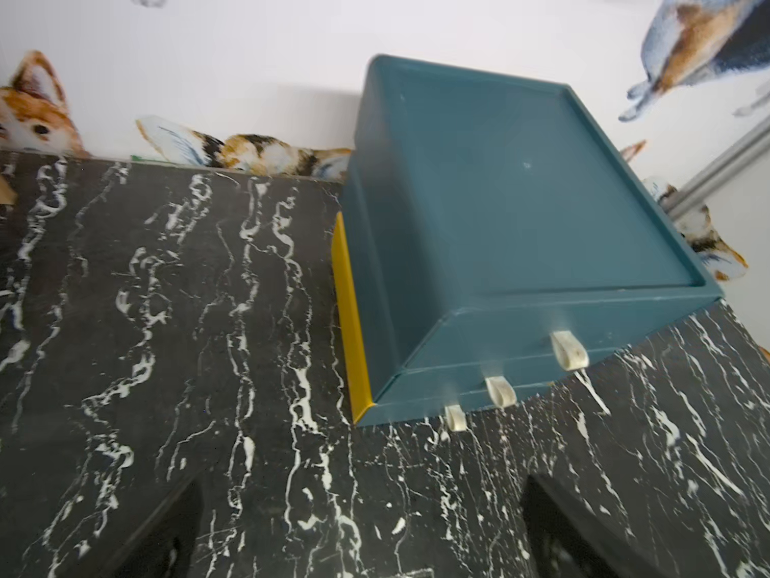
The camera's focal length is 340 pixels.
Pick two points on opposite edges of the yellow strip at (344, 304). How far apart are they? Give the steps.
Physical size ≈ 19.5 cm
Edges: (333, 235), (364, 414)
Size in pixels = √((364 − 333)² + (414 − 235)²) = 182 px
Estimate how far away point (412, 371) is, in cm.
21.8
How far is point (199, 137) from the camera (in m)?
0.458
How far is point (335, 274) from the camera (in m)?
0.409
